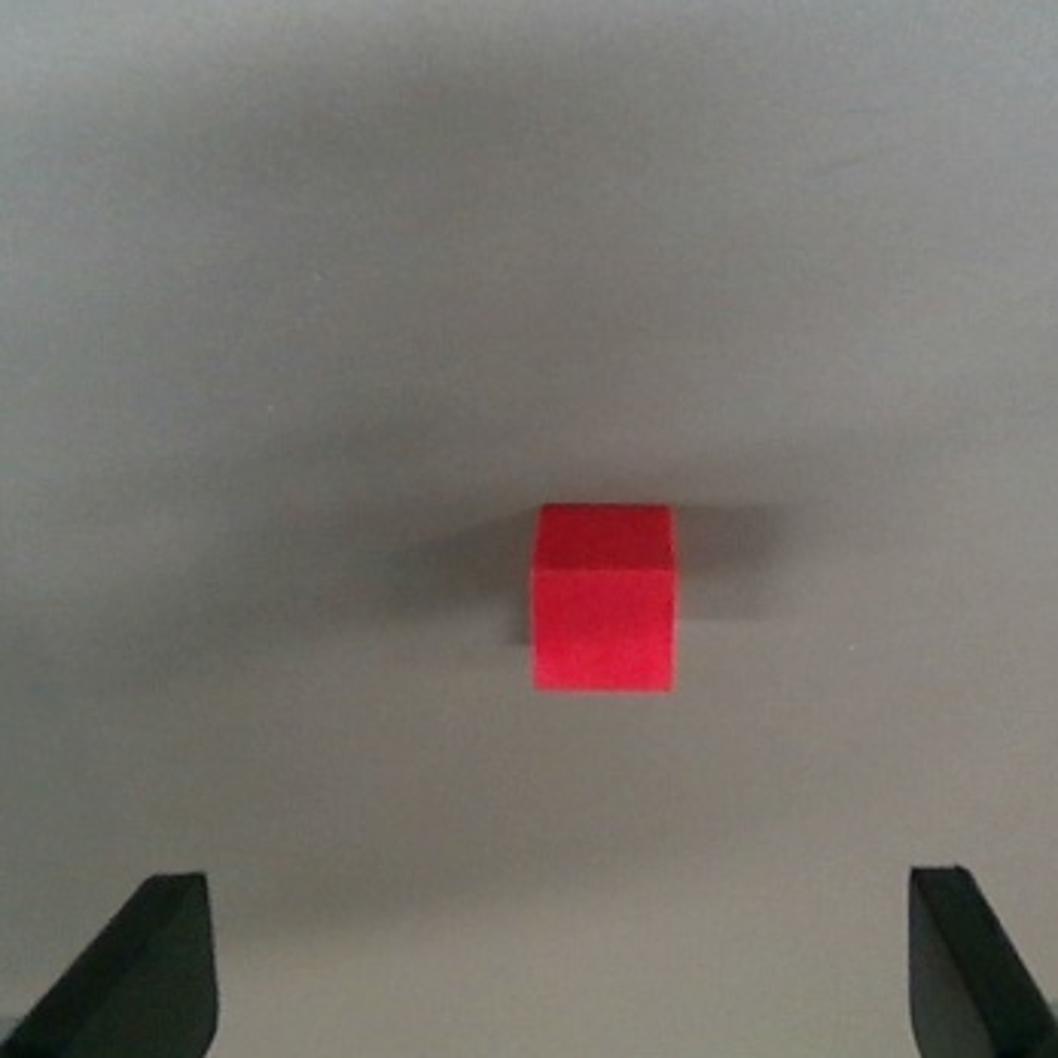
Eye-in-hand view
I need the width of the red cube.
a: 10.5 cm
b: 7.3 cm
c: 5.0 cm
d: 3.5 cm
d
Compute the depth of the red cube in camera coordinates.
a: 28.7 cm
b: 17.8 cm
a
